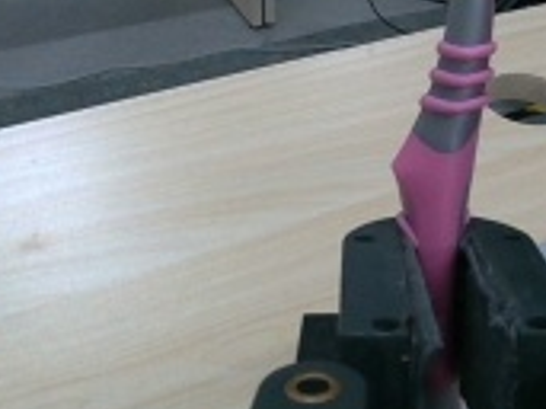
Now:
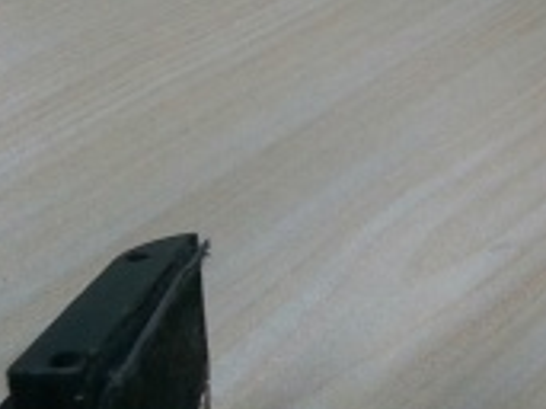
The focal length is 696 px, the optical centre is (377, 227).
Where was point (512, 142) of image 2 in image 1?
out of view
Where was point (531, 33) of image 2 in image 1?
out of view
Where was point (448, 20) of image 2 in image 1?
out of view
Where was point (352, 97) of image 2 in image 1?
out of view
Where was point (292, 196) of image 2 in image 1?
out of view
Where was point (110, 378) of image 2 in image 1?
on the gripper
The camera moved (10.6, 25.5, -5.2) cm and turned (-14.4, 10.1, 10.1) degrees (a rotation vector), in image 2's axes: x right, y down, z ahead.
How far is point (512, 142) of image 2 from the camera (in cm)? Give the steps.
Same point in image 1: out of view, so can't triangulate
Depth ≈ 16.5 cm
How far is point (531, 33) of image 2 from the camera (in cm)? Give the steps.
Same point in image 1: out of view, so can't triangulate
Depth ≈ 18.6 cm
